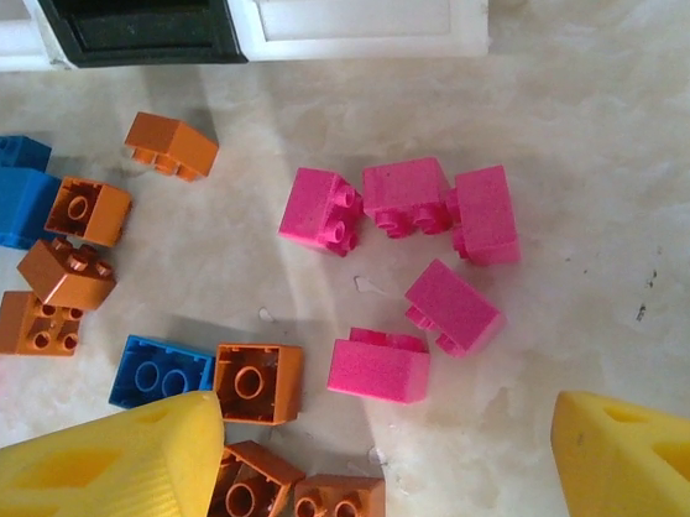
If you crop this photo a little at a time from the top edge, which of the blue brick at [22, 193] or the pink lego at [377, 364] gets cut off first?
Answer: the blue brick
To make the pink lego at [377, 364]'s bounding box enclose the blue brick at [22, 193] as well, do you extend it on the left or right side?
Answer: left
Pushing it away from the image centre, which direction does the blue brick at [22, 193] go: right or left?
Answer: left
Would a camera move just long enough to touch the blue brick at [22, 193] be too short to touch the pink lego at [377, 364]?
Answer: no
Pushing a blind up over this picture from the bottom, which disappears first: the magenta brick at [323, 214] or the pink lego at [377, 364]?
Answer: the pink lego
